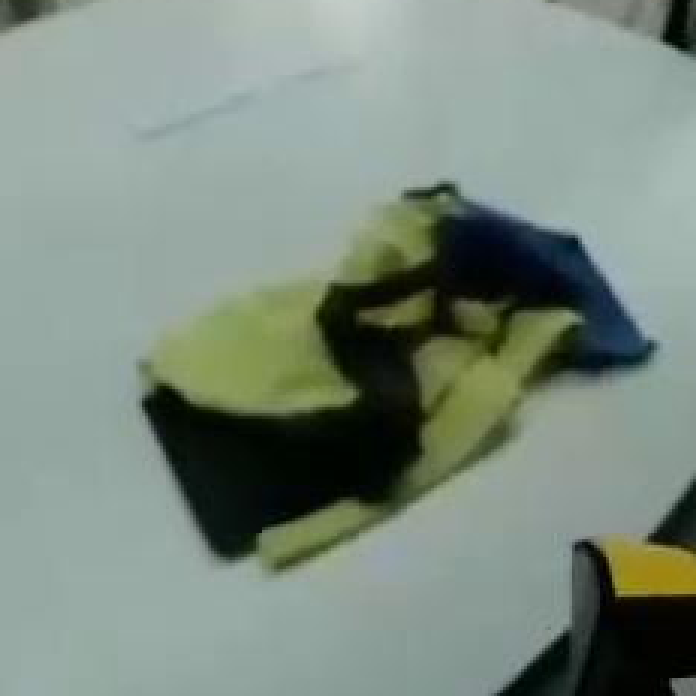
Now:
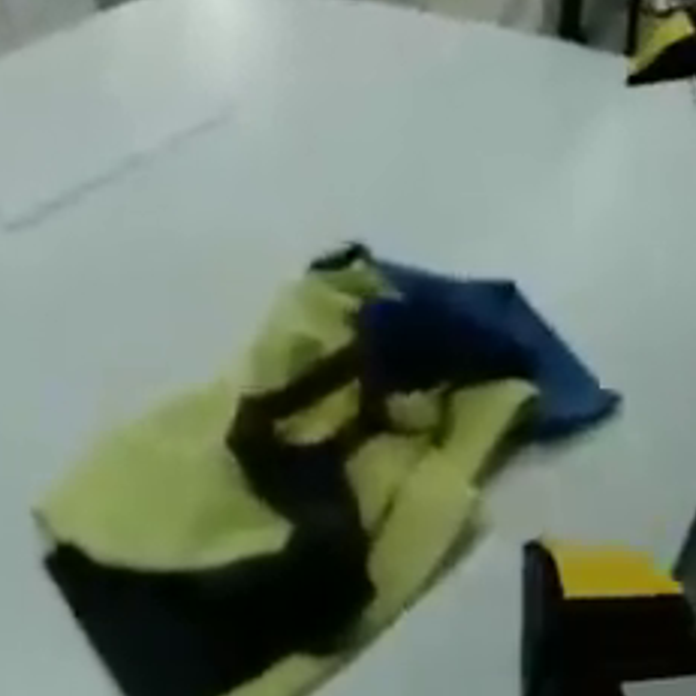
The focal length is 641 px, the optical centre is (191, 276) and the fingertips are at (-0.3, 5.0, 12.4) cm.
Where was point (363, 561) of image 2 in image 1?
[416, 432]
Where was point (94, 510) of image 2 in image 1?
[194, 361]
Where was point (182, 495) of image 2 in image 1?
[271, 355]
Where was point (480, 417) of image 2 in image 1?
[531, 334]
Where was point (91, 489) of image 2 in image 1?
[194, 344]
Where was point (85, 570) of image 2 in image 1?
[179, 410]
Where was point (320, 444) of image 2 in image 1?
[392, 329]
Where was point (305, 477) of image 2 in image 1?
[377, 353]
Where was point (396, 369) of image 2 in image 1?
[465, 281]
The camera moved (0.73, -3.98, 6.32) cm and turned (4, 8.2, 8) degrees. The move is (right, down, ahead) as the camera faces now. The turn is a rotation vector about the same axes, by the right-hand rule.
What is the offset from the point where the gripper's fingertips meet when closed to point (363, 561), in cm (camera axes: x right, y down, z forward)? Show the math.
Same point in image 1: (416, 432)
Lens distortion: too large to triangulate
Depth by eye ≈ 25.6 cm
Right of the camera ≈ 7.6 cm
Down from the camera ≈ 12.6 cm
Offset = (right, down, depth) − fingertips = (7.6, 12.6, 25.6) − (-0.3, 5.0, 12.4) = (7.9, 7.6, 13.2) cm
Between the fingers? no
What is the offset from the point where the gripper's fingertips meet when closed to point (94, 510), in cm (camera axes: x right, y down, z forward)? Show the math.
Same point in image 1: (194, 361)
Lens distortion: too large to triangulate
Depth by eye ≈ 31.1 cm
Right of the camera ≈ -5.0 cm
Down from the camera ≈ 12.0 cm
Offset = (right, down, depth) − fingertips = (-5.0, 12.0, 31.1) − (-0.3, 5.0, 12.4) = (-4.7, 7.0, 18.7) cm
Between the fingers? no
